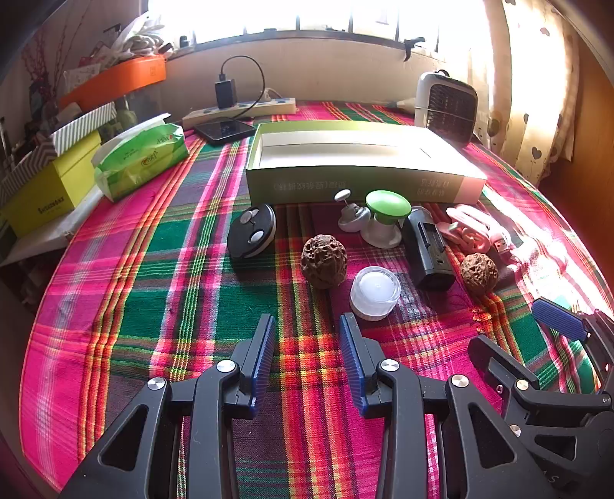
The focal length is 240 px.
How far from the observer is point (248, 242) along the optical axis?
5.88 inches

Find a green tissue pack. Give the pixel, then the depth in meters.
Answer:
[142, 157], 0.232 meters

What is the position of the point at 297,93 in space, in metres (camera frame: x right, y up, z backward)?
(-0.024, 0.456, -0.525)

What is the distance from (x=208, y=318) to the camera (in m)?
0.13

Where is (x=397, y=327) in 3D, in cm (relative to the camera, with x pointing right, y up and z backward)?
(5.2, -3.8, -12.5)

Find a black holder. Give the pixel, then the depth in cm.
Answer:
(428, 251), 13.8 cm

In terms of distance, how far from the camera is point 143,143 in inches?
9.40

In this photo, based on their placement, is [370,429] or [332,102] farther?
[332,102]

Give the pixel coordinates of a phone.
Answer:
(225, 129)

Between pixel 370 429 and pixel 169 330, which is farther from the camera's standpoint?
pixel 169 330

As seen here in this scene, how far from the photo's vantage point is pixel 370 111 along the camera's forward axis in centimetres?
48.0

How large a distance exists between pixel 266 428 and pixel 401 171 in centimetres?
20.8

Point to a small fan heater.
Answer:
(447, 104)

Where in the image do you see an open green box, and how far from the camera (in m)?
(361, 180), 0.189 m

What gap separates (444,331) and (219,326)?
0.439 ft

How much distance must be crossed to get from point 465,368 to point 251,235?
6.25 inches

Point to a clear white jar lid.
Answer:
(374,293)

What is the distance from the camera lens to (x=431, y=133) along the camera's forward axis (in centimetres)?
26.7

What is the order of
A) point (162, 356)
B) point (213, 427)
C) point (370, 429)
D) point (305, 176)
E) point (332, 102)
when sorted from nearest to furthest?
point (213, 427) < point (370, 429) < point (162, 356) < point (305, 176) < point (332, 102)

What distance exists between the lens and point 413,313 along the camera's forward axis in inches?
5.12

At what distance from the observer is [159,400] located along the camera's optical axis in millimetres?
55

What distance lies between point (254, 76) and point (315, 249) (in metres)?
0.61

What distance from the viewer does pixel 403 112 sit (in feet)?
1.62
